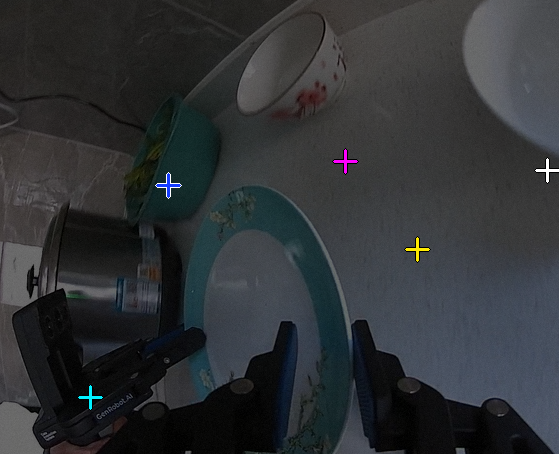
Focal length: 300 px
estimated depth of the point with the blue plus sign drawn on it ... 364 millimetres
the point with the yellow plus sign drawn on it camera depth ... 166 millimetres
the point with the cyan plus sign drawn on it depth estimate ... 167 millimetres
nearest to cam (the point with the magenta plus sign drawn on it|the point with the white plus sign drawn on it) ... the point with the white plus sign drawn on it
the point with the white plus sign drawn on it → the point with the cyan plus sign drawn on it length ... 337 millimetres
